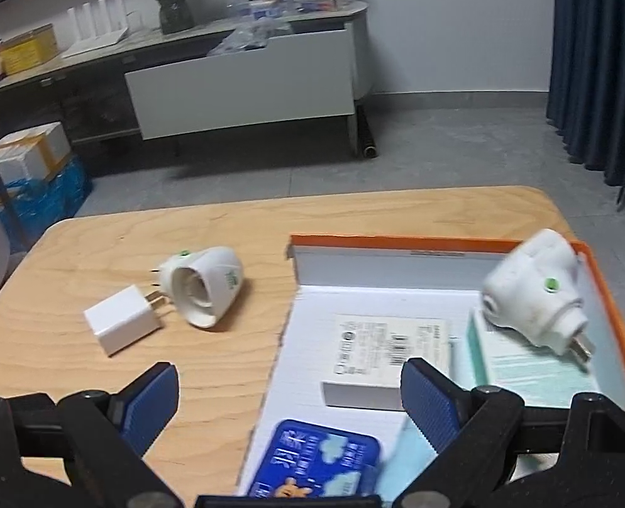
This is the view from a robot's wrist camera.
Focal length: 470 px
Input: Please tell me the depth of pixel [544, 366] as seen from the camera. I need it in millimeters.
Output: 248
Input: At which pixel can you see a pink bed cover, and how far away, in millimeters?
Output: No pink bed cover in this image
Input: closer one? pixel [44, 84] / the orange-rimmed box at [613, 311]
Output: orange-rimmed box at [613, 311]
Input: Tell me if the white charger at [124, 319] is beyond 220 millimeters from the camera.
Output: Yes
